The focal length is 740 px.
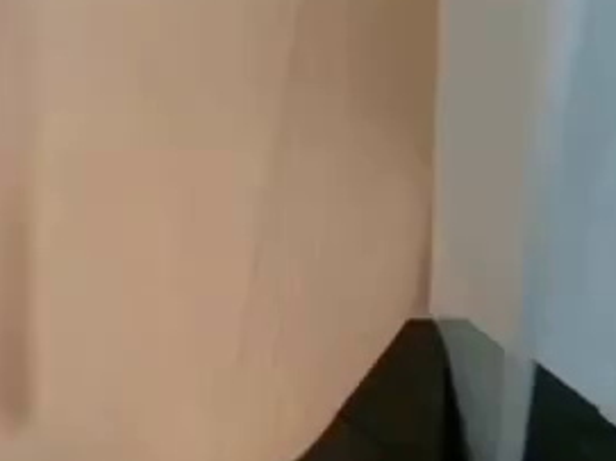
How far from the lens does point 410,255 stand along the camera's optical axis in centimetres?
14.4

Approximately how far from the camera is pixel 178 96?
0.137m

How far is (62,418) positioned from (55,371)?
0.015m

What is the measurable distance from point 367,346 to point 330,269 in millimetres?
21

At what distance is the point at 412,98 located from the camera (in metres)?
0.129

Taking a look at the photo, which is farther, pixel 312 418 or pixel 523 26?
pixel 312 418

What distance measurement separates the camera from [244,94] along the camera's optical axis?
0.441 ft

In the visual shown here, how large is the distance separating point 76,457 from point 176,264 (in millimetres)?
68

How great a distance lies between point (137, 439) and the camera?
0.182 m

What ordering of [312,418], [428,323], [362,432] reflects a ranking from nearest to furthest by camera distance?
1. [362,432]
2. [428,323]
3. [312,418]

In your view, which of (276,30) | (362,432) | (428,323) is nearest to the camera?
(362,432)

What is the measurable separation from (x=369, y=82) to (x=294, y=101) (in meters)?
0.014

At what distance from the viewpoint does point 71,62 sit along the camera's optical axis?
13.8 centimetres

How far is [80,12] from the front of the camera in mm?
133

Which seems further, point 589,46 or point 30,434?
point 30,434

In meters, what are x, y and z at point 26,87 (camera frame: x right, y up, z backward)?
(-0.052, 0.027, -0.142)

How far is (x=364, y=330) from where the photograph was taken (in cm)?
15.6

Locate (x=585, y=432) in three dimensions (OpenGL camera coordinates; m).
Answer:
(0.026, -0.019, -0.067)

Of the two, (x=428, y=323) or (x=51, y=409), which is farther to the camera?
(x=51, y=409)

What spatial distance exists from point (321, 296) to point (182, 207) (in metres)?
0.033

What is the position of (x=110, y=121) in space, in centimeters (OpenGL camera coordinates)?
(-3.7, 2.1, -14.2)

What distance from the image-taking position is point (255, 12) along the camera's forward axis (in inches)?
5.01

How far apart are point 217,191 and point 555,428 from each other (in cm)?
9.1
